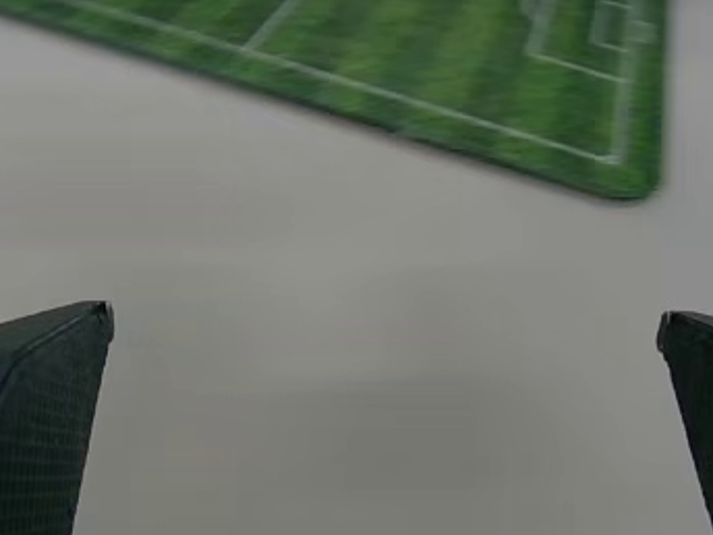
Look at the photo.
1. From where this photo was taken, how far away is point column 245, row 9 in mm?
259 mm.
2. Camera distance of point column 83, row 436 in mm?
91 mm.
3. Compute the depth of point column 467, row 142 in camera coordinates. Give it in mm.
221 mm.
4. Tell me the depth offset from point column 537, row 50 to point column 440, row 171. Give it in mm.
-53 mm.
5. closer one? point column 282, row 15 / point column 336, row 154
Point column 336, row 154.
